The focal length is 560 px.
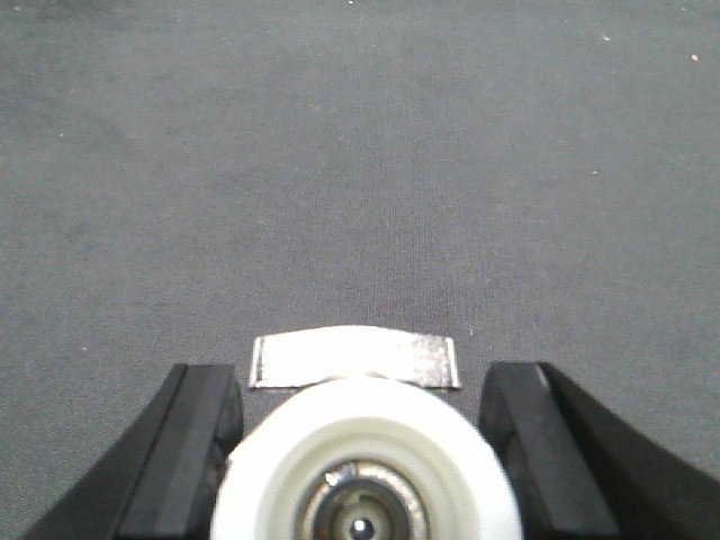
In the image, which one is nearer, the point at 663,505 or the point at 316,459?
the point at 663,505

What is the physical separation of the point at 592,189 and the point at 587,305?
0.134 meters

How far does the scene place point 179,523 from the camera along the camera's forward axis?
72mm

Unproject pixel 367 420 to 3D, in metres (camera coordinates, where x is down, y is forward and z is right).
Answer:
(0.028, 0.093, 0.001)

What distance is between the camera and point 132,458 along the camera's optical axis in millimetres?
83

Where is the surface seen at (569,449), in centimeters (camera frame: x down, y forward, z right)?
(3.0, 8.6, 3.2)

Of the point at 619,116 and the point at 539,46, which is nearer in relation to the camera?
the point at 619,116

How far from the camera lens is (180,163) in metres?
0.518

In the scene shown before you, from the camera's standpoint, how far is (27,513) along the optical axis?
1.012 ft

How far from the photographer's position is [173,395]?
0.320 ft

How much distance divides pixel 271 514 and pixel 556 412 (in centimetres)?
4.9

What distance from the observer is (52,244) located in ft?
1.467

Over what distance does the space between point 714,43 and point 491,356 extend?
0.557 meters

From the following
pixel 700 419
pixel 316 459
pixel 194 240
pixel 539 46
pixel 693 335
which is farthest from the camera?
pixel 539 46

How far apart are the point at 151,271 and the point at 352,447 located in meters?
0.371

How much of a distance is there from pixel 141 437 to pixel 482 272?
367 millimetres

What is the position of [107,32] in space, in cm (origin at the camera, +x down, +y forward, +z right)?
(-26.9, 68.4, -30.7)

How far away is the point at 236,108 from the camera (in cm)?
57.8

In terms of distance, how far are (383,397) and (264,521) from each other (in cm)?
2.6

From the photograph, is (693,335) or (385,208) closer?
(693,335)

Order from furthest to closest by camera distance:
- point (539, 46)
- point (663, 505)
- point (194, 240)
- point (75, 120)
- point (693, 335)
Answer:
point (539, 46) → point (75, 120) → point (194, 240) → point (693, 335) → point (663, 505)

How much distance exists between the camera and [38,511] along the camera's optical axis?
308 millimetres

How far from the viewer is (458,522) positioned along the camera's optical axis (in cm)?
8.5
